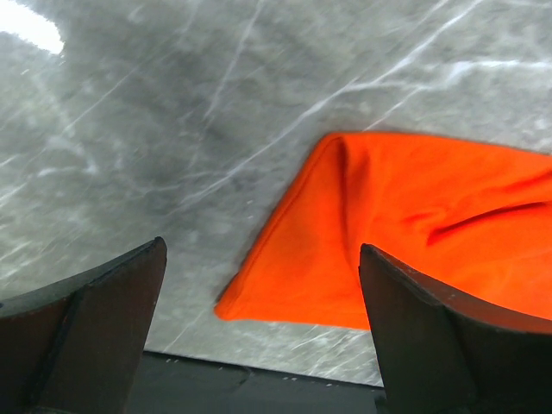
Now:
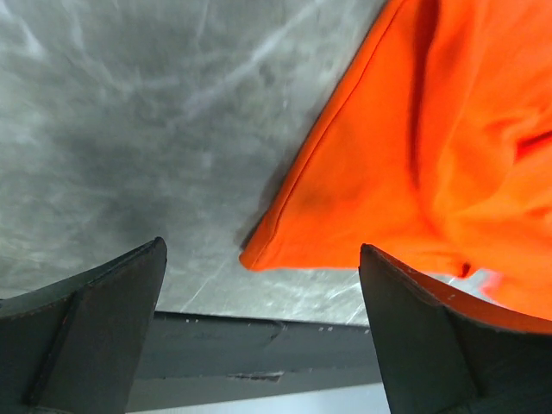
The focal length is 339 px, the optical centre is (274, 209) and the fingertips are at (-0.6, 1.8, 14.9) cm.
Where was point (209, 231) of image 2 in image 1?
[191, 287]
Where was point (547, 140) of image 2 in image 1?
[456, 229]
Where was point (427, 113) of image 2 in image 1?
[350, 210]
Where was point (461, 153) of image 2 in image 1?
[383, 237]
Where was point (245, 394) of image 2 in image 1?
out of view
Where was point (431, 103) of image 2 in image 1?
[352, 205]
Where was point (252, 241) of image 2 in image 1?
[225, 296]
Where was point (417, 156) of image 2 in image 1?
[348, 239]
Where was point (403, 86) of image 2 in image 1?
[333, 192]
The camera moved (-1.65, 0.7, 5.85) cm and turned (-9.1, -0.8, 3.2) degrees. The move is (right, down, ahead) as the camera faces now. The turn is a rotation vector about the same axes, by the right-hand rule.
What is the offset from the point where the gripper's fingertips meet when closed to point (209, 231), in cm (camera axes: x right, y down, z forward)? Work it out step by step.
Same point in image 1: (191, 287)
Lens distortion: small
Corrected for the turn = (191, 287) rotated by (9.1, 0.8, -3.2) degrees = (201, 236)
Shift in x = 201 - 209 = -8 px, too small to triangulate
Depth: about 16.5 cm
Right of the camera = (x - centre x) * depth / focal length = (209 - 274) * 16.5 / 339 = -3.2 cm
Down from the camera = (y - centre y) * depth / focal length = (231 - 209) * 16.5 / 339 = 1.1 cm
Offset = (right, down, depth) - fingertips = (-3.2, 1.1, 16.5) - (-0.6, 1.8, 14.9) = (-2.6, -0.7, 1.6) cm
Between the fingers? maybe
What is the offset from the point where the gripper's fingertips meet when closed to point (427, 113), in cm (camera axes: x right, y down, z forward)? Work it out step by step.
Same point in image 1: (350, 210)
Lens distortion: small
Corrected for the turn = (350, 210) rotated by (9.1, 0.8, -3.2) degrees = (354, 151)
Shift in x = 354 - 427 = -73 px
Pixels from centre = 354 - 274 = 80 px
Depth = (focal length * move right - pixels from centre * move ahead) / shift = (339 * (-1.65) - 80 * 5.85) / (-73) = (-559.35 - 468) / (-73) = -1027.35 / (-73) = 14.1 cm
Right of the camera = (x - centre x) * depth / focal length = (427 - 274) * 14.1 / 339 = 6.4 cm
Down from the camera = (y - centre y) * depth / focal length = (113 - 209) * 14.1 / 339 = -4.0 cm
Offset = (right, down, depth) - fingertips = (6.4, -4.0, 14.1) - (-0.6, 1.8, 14.9) = (7.0, -5.8, -0.8) cm
Between the fingers? no
